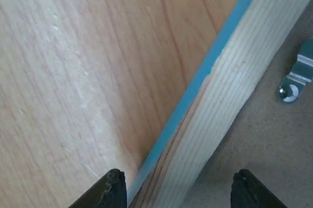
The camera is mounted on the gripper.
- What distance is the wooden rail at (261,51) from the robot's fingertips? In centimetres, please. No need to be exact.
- 5 cm
